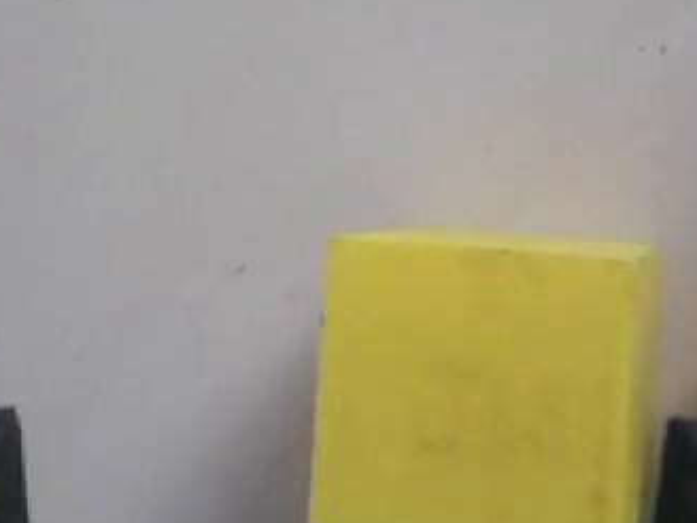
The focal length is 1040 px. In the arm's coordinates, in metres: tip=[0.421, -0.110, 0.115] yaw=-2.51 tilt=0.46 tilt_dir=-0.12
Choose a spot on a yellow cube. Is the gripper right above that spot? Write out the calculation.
Yellow cube: at (487, 360)
Going straight down, the gripper lands at: (489, 370)
Error right in the image ≈ 0.000 m
Error up in the image ≈ 0.002 m
Image right, in the arm's axes = (cos(yaw), sin(yaw)) = (cos(-2.51), sin(-2.51)) = (-0.807, -0.590)
Image up, in the arm's axes = (-sin(yaw), cos(yaw)) = (0.590, -0.807)
Move = error right × image right + error up × image up = 0.000 × (-0.807, -0.590) + 0.002 × (0.590, -0.807) = (0.001, -0.002) m
New position = tip + move = (0.421, -0.110) + (0.001, -0.002) = (0.422, -0.112) m
Length of the move = √(0.001² + (-0.002)²) = 0.002 m
Lined up (within 0.02 m)? 0.002 < 0.02, so yes
